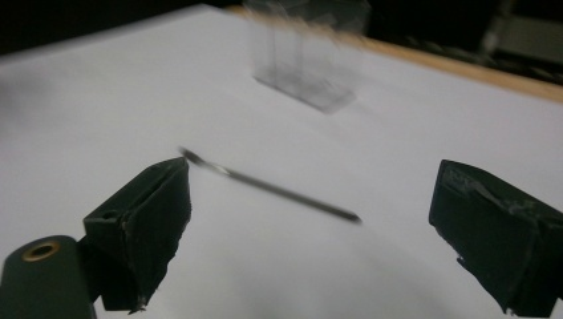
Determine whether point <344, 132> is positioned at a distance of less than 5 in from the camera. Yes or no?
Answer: No.
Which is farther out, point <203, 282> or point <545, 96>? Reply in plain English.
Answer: That's point <545, 96>.
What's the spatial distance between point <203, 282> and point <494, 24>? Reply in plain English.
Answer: I get 66.1 in.
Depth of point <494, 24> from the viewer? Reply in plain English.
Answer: Point <494, 24> sits about 51.6 in away.
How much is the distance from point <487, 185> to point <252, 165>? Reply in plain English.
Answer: Just about 8.0 in.
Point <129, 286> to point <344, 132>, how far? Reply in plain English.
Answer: My estimate is 10.0 in.
